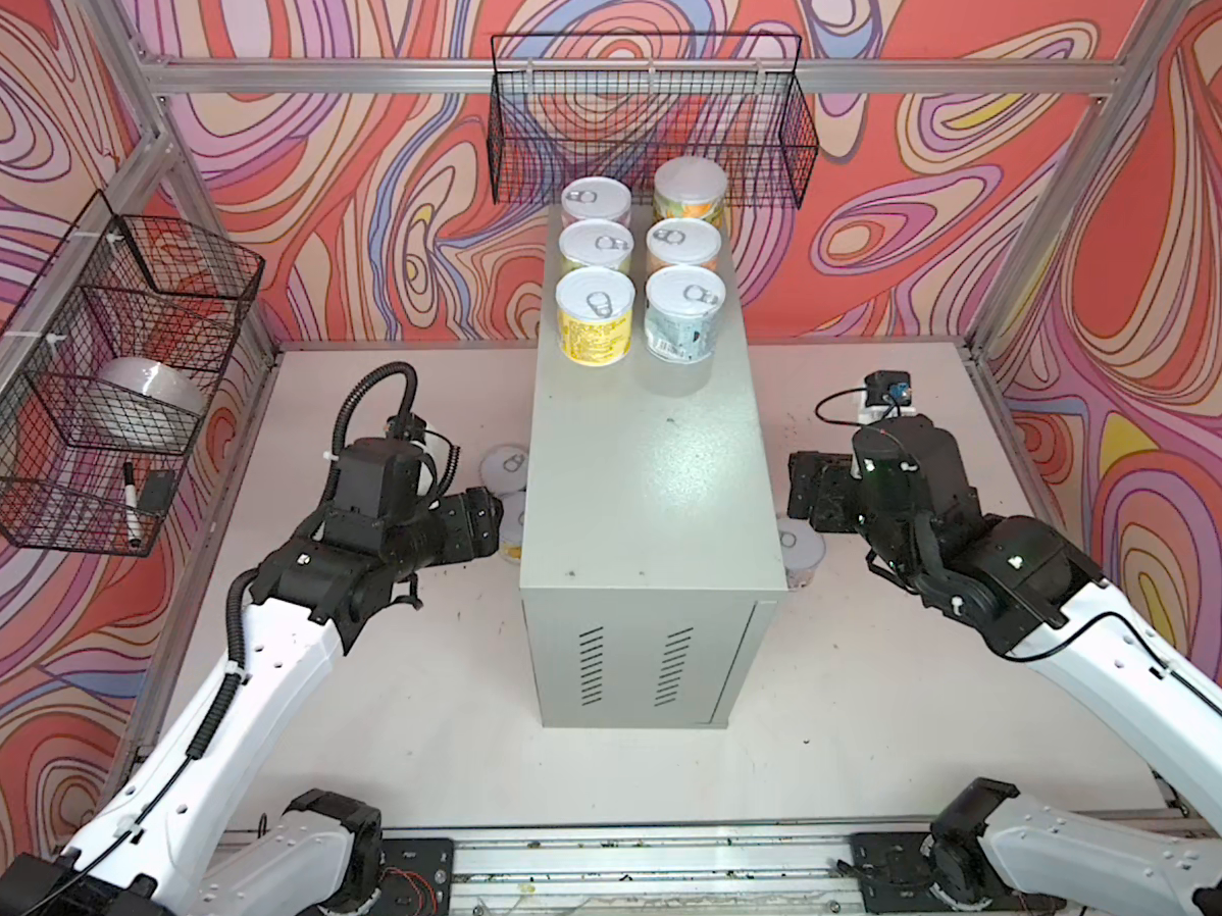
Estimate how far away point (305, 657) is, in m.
0.50
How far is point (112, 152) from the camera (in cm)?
88.3
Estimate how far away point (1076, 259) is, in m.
1.05
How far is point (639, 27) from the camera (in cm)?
90.9
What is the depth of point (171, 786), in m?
0.42
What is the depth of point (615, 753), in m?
0.83
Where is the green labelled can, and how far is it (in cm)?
(591, 243), 76.0 cm
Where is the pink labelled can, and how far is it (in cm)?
(590, 197), 80.7 cm
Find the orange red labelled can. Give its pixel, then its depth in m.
(674, 241), 0.761 m
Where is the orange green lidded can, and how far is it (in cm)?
(695, 187), 78.3 cm
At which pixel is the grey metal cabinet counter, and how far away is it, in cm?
(652, 564), 58.9 cm
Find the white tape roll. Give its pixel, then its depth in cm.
(154, 395), 73.0 cm
